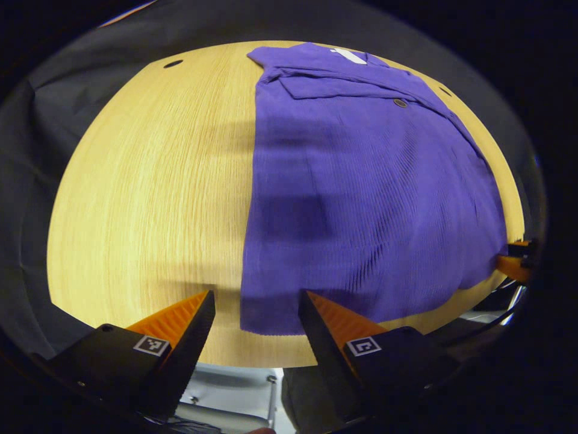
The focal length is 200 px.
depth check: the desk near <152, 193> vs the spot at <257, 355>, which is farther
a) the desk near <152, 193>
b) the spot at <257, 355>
a)
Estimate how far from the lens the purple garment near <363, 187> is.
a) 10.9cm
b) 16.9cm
b)
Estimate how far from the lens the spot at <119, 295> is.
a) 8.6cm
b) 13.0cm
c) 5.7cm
b)
